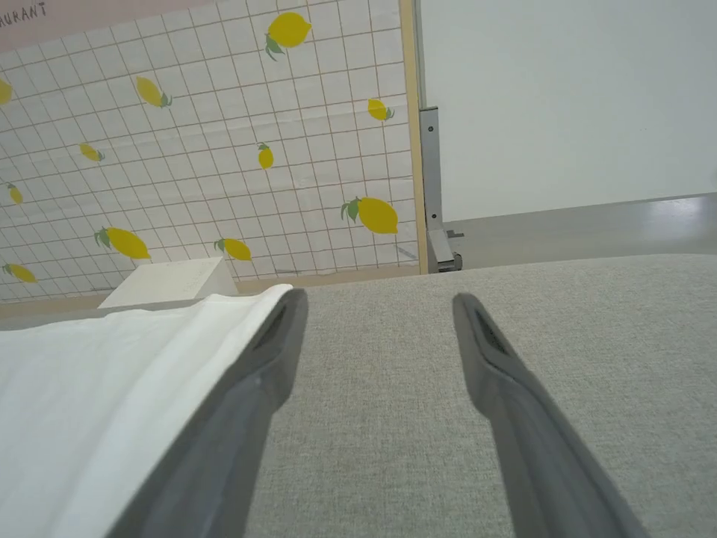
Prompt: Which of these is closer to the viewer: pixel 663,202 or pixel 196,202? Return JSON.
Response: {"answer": "pixel 196,202"}

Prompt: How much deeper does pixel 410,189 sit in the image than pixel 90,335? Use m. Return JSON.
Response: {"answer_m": 0.450}

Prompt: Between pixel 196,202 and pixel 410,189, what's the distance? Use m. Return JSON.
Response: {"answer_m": 0.462}

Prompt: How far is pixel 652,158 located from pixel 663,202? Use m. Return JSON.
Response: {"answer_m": 0.173}

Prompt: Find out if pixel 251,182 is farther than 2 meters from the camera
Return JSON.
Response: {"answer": false}

